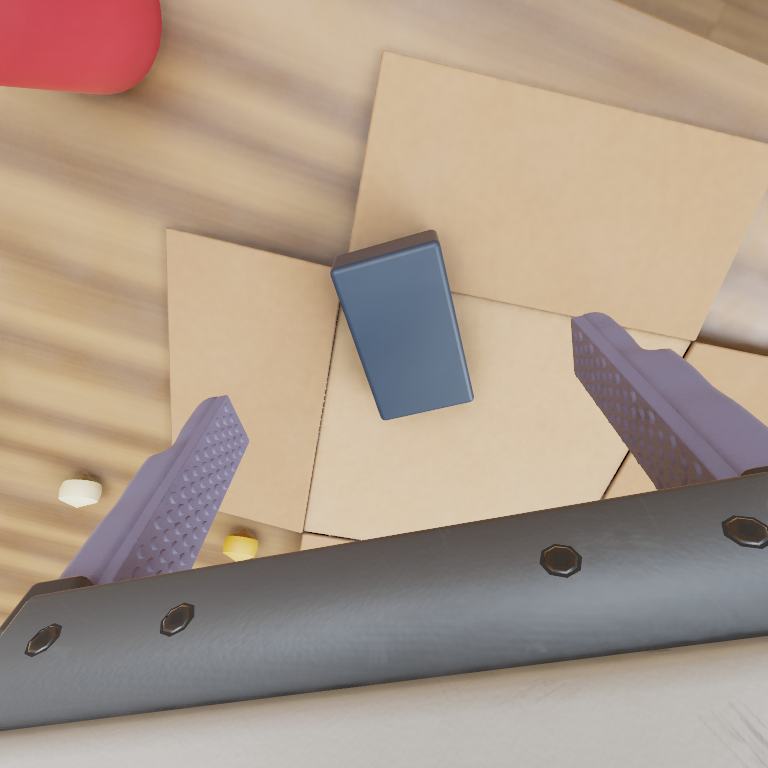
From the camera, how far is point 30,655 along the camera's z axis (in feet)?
0.209

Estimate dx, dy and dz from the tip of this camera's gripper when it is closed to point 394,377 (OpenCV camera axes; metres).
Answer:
(0.001, -0.003, 0.097)

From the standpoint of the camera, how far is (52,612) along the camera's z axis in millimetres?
70

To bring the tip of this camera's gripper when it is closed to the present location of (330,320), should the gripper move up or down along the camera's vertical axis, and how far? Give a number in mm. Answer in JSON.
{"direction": "up", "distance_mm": 35}

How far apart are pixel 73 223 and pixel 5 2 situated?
0.138 metres

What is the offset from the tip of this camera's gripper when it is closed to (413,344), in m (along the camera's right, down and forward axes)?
(0.011, -0.020, 0.087)

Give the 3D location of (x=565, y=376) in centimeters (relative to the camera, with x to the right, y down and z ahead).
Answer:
(10.8, -0.4, 27.8)

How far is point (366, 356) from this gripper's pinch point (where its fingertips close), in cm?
9.3

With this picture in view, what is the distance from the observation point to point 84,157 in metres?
0.237

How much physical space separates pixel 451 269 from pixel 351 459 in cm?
14.1

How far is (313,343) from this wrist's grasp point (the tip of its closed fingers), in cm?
12.8

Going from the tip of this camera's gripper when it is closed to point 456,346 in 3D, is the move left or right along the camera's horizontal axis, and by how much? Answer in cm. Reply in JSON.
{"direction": "right", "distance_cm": 3.3}

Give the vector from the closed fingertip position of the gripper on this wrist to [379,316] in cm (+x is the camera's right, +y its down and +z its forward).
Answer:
(-0.7, -3.3, 7.9)

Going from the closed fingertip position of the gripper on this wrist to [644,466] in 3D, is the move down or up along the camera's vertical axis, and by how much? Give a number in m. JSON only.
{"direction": "down", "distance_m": 0.019}

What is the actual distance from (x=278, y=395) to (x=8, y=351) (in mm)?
172

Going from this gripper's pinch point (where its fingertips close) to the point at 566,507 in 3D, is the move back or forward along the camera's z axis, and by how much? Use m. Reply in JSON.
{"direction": "back", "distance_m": 0.090}

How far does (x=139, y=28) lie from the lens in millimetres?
194

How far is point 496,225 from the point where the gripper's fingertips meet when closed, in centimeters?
13.0

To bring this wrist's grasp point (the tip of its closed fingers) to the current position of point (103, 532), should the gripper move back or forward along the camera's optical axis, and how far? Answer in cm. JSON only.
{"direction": "back", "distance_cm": 4.8}

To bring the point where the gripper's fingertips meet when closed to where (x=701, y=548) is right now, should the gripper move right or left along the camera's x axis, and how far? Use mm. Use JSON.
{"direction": "right", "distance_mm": 31}
